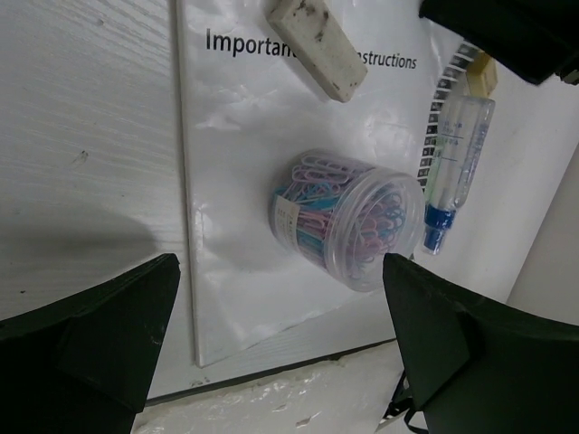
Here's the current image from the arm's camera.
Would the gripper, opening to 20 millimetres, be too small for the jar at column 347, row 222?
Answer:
Yes
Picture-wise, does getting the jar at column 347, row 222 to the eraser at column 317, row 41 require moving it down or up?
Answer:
Up
